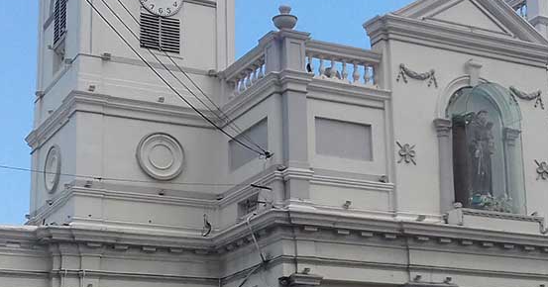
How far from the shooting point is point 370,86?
2669cm

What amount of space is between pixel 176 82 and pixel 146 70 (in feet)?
2.80

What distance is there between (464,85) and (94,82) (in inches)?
374

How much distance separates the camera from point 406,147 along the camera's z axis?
87.3 feet

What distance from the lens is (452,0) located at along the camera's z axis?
28309 millimetres

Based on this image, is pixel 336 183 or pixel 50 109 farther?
pixel 50 109

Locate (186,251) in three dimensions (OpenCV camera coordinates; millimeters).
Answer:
(-2161, 2696, 26898)

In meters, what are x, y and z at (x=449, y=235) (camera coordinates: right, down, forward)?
(4.26, 2.22, 25.99)

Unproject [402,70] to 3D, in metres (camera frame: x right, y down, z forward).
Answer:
(3.23, -1.82, 27.04)

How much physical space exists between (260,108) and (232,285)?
14.5 feet

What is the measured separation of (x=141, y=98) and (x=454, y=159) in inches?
327

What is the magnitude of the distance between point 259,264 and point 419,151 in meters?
5.05

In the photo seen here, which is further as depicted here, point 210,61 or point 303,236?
point 210,61

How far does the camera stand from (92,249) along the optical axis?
2595 centimetres

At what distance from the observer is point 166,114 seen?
2832 centimetres

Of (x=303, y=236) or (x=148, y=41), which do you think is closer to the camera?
(x=303, y=236)

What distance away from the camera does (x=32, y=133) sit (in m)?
31.0

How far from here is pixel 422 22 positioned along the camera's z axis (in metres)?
27.4

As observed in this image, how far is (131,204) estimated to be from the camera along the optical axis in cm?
2720

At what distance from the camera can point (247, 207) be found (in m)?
26.4

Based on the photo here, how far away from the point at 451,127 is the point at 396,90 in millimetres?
1847
